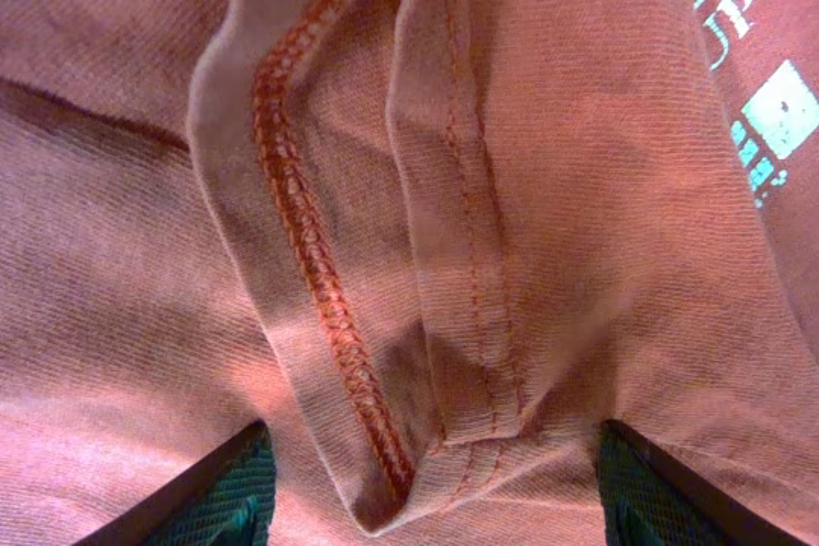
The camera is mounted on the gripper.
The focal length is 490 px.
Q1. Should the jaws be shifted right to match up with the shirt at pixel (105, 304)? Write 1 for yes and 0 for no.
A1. 0

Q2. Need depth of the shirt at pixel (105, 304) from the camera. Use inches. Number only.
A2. 3.2

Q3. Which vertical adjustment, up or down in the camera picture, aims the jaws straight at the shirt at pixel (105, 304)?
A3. up

